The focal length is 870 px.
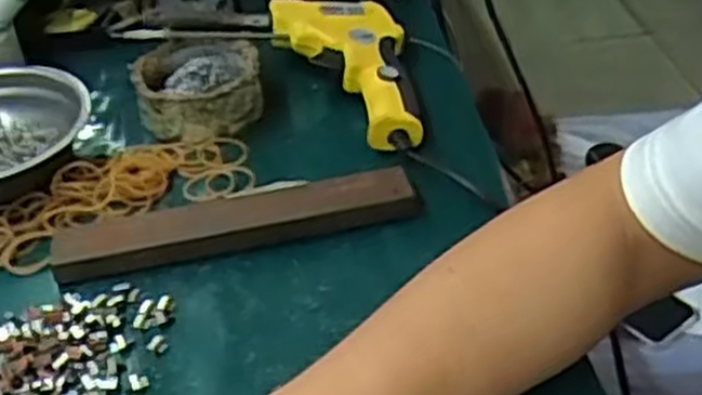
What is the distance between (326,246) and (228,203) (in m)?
0.06

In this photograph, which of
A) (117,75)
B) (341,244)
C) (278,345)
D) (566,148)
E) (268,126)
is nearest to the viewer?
(278,345)

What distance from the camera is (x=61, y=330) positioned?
422 mm

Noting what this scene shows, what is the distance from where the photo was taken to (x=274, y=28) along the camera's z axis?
1.959 ft

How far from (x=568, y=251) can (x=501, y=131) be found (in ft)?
2.33

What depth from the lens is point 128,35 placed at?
1.921ft

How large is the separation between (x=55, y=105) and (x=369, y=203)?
0.777 feet

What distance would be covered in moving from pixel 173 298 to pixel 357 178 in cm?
12.3

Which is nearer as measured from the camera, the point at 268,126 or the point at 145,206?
the point at 145,206

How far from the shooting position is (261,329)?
0.43 meters

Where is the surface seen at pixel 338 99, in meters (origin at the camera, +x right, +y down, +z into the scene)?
(-0.009, -0.067, 0.592)

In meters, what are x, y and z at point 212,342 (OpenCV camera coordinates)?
(-0.068, 0.071, 0.426)

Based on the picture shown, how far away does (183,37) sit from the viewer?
0.59 m

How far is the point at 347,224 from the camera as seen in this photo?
48.3 cm

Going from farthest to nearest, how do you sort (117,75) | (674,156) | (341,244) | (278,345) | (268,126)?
(117,75) → (268,126) → (341,244) → (278,345) → (674,156)

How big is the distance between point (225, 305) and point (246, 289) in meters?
0.01

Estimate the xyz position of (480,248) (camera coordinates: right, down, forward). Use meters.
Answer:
(0.055, 0.022, 0.372)

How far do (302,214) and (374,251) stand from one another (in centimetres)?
4.4

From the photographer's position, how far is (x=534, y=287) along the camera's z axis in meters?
0.35

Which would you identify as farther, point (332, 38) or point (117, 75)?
point (117, 75)

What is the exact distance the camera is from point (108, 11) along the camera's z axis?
0.71 metres

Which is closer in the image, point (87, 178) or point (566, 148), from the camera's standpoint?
point (87, 178)

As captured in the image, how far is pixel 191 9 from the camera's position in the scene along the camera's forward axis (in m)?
0.71
